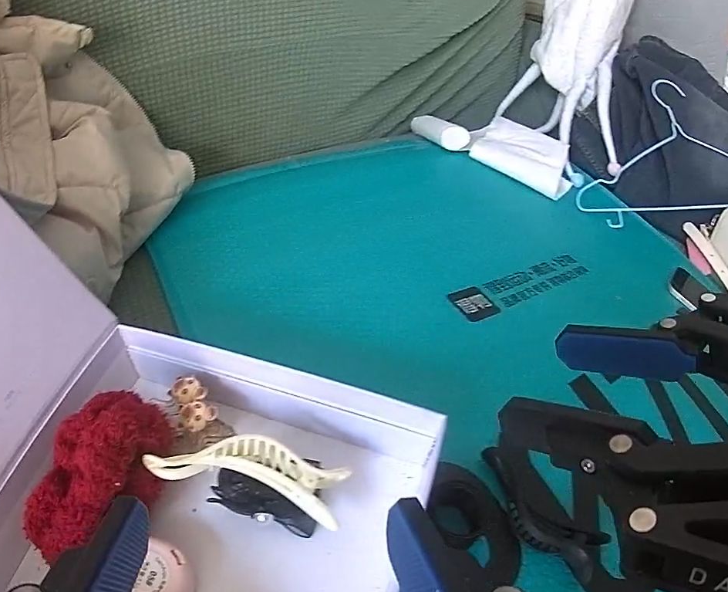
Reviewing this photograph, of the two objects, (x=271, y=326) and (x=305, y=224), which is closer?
(x=271, y=326)

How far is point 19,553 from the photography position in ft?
0.662

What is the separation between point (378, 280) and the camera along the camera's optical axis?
43.1 centimetres

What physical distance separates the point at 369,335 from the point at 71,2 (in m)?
0.462

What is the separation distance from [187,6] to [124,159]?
218 mm

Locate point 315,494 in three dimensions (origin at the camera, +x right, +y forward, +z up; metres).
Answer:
(-0.026, 0.259, -0.115)

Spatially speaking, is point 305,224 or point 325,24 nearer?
point 305,224

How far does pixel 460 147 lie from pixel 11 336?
0.586 m

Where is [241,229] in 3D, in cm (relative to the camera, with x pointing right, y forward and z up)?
(-12.2, 47.2, 7.0)

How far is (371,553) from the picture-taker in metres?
0.246

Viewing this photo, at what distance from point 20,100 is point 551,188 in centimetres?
61.7

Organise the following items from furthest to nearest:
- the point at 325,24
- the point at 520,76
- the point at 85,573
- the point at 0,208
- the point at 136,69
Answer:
the point at 520,76 → the point at 325,24 → the point at 136,69 → the point at 0,208 → the point at 85,573

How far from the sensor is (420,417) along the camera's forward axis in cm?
25.9

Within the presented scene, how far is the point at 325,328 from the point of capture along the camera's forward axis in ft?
1.248

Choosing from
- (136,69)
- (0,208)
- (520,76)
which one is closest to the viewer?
(0,208)

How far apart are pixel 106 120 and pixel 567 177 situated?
0.607 metres

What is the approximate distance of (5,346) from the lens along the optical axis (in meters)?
0.216

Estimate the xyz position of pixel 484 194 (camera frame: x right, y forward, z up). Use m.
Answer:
(0.153, 0.577, 0.128)

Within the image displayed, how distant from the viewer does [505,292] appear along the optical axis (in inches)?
17.32

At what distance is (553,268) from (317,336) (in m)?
0.272

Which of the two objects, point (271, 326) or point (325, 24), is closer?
point (271, 326)

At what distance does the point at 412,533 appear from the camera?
0.095m

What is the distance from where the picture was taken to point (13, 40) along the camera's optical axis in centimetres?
31.0
